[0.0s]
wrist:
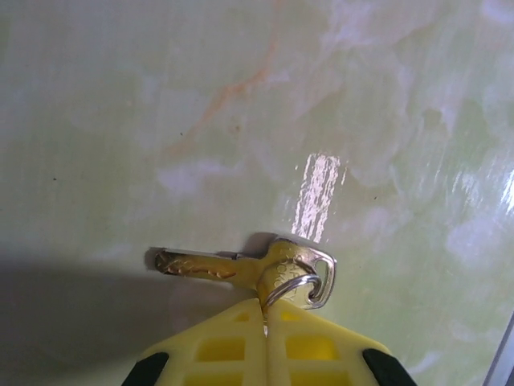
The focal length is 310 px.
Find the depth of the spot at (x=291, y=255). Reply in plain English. Along the camera's viewing axis, the spot at (x=291, y=255) is 3.7 inches out.
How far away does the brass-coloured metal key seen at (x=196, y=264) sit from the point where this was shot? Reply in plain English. Seen from the camera, the brass-coloured metal key seen at (x=196, y=264) lies at a depth of 3.6 inches.
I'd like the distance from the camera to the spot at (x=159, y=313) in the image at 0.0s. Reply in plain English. In camera coordinates, the spot at (x=159, y=313) in the image at 0.0s has a depth of 3.7 inches.
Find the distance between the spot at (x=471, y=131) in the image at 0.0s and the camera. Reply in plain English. The spot at (x=471, y=131) in the image at 0.0s sits 3.8 inches from the camera.
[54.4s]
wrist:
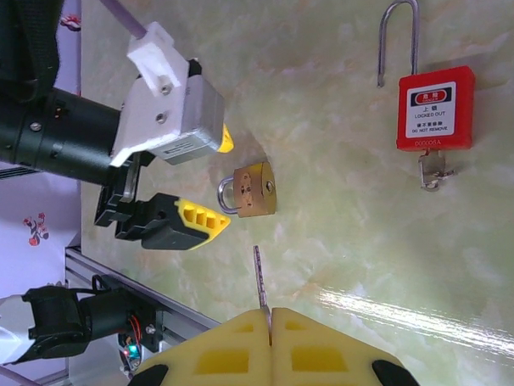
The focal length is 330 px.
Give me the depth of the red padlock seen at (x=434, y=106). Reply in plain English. The range from the camera to the red padlock seen at (x=434, y=106) is 7.5 inches.
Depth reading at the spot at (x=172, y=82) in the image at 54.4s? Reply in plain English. The spot at (x=172, y=82) in the image at 54.4s lies at roughly 7.4 inches from the camera.
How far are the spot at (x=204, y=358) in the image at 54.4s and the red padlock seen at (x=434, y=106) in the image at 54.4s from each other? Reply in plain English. The distance of the spot at (x=204, y=358) in the image at 54.4s from the red padlock seen at (x=434, y=106) in the image at 54.4s is about 7.4 inches.
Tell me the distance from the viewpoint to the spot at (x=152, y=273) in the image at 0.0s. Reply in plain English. The range from the camera to the spot at (x=152, y=273) in the image at 0.0s is 3.6 inches.
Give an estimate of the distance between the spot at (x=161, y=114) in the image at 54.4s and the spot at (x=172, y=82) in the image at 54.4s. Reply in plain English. The distance of the spot at (x=161, y=114) in the image at 54.4s from the spot at (x=172, y=82) in the image at 54.4s is about 0.8 inches.
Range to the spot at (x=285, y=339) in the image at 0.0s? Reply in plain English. Looking through the camera, the spot at (x=285, y=339) in the image at 0.0s is about 2.8 inches away.
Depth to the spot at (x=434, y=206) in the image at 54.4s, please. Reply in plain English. Along the camera's viewing axis, the spot at (x=434, y=206) in the image at 54.4s is 8.3 inches out.
